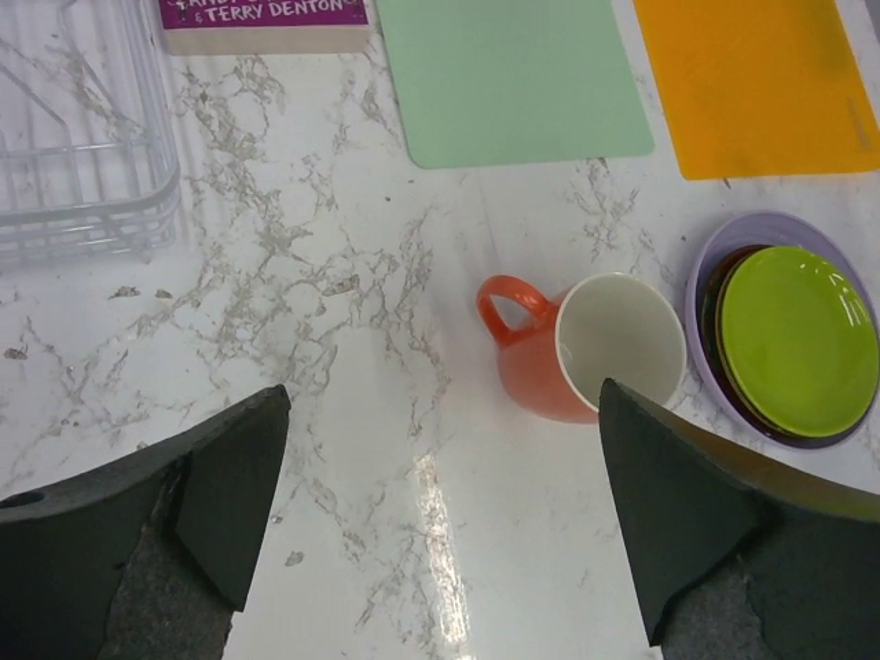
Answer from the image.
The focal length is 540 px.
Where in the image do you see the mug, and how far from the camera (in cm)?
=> (585, 352), 37.0 cm
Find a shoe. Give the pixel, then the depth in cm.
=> not found
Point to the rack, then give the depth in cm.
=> (83, 138), 32.3 cm
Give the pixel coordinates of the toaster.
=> toaster not found
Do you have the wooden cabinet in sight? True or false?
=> false
